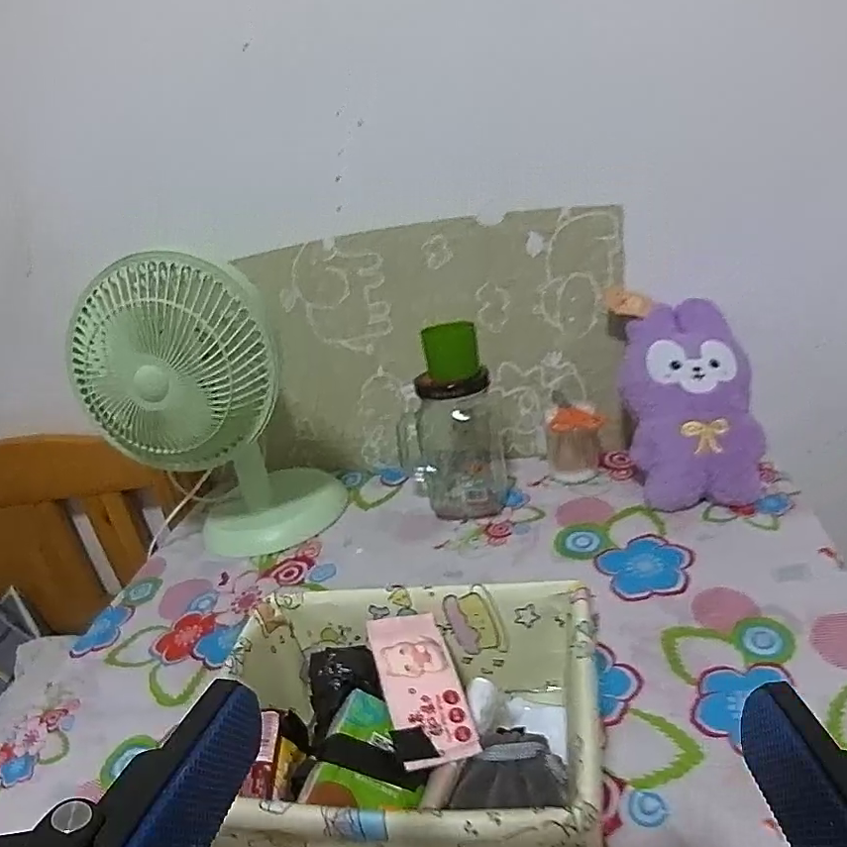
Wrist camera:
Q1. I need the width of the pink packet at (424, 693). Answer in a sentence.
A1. The pink packet at (424, 693) is roughly 4.0 centimetres across.

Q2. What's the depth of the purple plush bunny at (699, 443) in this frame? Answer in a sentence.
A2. In camera coordinates, the purple plush bunny at (699, 443) has a depth of 54.7 centimetres.

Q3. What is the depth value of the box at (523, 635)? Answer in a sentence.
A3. The box at (523, 635) lies at roughly 34.8 centimetres from the camera.

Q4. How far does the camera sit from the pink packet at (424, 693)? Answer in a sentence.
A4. The pink packet at (424, 693) has a depth from the camera of 30.2 centimetres.

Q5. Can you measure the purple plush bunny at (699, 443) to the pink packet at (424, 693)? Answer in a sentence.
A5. The vector from the purple plush bunny at (699, 443) to the pink packet at (424, 693) has a length of 36.9 centimetres.

